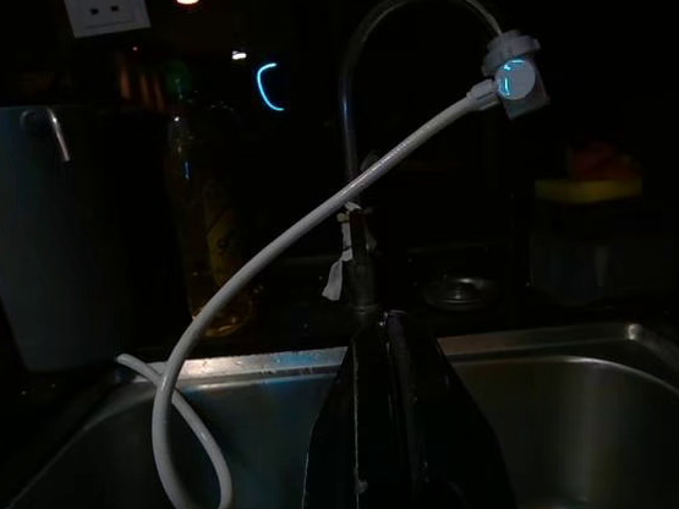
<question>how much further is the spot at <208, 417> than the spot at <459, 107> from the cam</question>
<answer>In this image, the spot at <208, 417> is behind the spot at <459, 107> by roughly 100 mm.</answer>
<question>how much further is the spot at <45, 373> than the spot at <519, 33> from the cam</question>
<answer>In this image, the spot at <45, 373> is behind the spot at <519, 33> by roughly 106 mm.</answer>
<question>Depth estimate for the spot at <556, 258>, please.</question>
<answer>The distance from the camera to the spot at <556, 258> is 486 mm.</answer>
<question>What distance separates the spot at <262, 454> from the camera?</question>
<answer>The depth of the spot at <262, 454> is 476 mm.</answer>
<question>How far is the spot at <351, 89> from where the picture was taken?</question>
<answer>The estimated depth of the spot at <351, 89> from the camera is 457 mm.</answer>
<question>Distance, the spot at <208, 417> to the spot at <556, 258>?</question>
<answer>The Euclidean distance from the spot at <208, 417> to the spot at <556, 258> measures 370 mm.</answer>
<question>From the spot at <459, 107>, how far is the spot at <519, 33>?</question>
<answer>Measured point to point, the spot at <459, 107> and the spot at <519, 33> are 68 mm apart.</answer>
